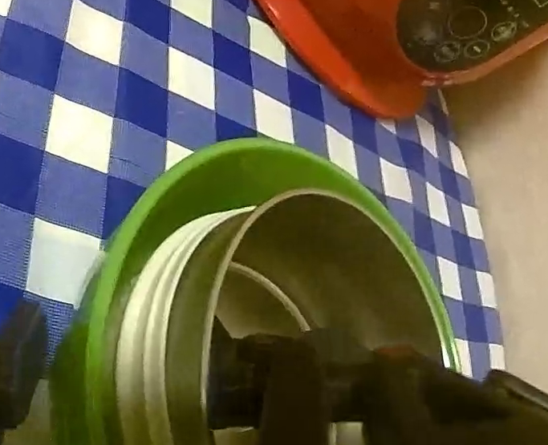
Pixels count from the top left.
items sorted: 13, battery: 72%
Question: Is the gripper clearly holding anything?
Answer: Not that can be clearly seen

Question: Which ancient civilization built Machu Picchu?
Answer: The Inca civilization built Machu Picchu.

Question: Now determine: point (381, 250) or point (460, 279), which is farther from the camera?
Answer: point (460, 279)

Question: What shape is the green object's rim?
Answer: Round

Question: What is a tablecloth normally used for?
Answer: Covering and protecting a table

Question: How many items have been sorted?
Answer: 13 items have been sorted.

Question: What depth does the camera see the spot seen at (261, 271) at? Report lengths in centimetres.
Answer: 20.2 cm

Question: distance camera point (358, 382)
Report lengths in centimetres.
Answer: 10.7 cm

